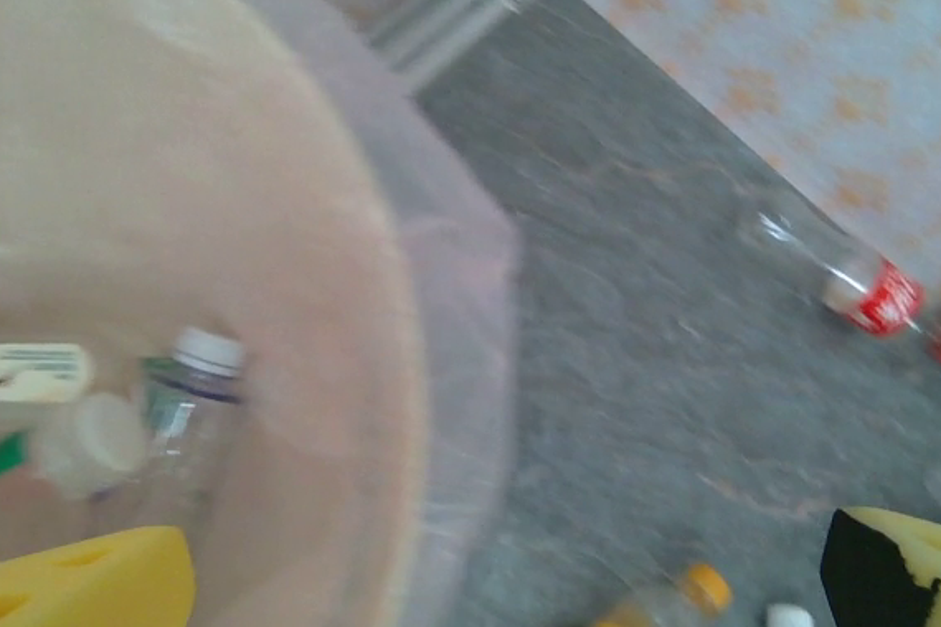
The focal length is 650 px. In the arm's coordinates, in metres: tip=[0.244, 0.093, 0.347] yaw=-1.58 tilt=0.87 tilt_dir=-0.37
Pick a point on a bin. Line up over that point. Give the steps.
Bin: pixel (225, 152)
Going straight down, the gripper lands at: (428, 541)
Error right in the picture: about -0.050 m
Error up in the picture: about 0.104 m
Picture right, in the arm's axes = (cos(yaw), sin(yaw)) = (cos(-1.58), sin(-1.58)) = (-0.009, -1.000)
Picture up, in the arm's axes = (-sin(yaw), cos(yaw)) = (1.000, -0.009)
Move = error right * picture right + error up * picture up = -0.050 * (-0.009, -1.000) + 0.104 * (1.000, -0.009) = (0.104, 0.049) m
Goal = tip + move = (0.244, 0.093) + (0.104, 0.049) = (0.348, 0.142) m
Distance to move = sqrt(0.104^2 + 0.049^2) = 0.115 m
Lined up before the move (within 0.02 m)? 0.115 >= 0.02, so no
